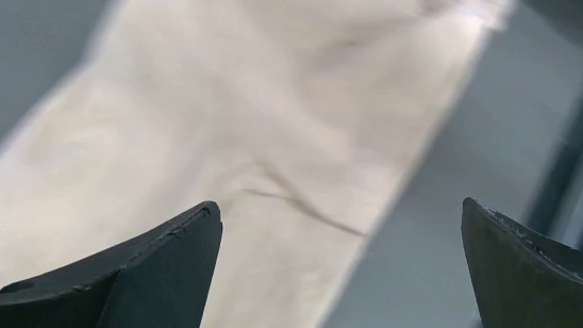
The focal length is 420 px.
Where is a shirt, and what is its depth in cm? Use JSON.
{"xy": [255, 60], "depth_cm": 27.6}
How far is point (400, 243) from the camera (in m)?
0.280
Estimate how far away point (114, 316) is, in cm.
8.1
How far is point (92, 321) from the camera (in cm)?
7.4
